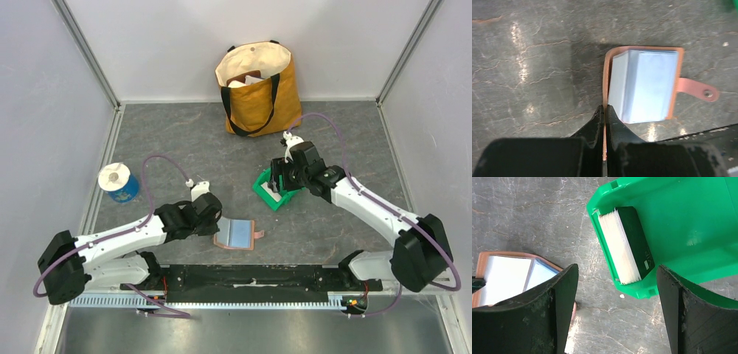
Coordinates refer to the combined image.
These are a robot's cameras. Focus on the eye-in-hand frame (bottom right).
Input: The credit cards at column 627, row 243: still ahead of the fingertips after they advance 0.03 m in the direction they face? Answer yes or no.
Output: Yes
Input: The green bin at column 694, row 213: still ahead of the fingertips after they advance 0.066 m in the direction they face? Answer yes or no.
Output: Yes
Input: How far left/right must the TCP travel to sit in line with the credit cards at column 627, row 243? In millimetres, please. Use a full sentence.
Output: The arm's lateral step to align the jaws with the credit cards at column 627, row 243 is 12 mm to the right.
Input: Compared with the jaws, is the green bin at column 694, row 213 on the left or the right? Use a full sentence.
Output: Compared with the jaws, the green bin at column 694, row 213 is off to the right.
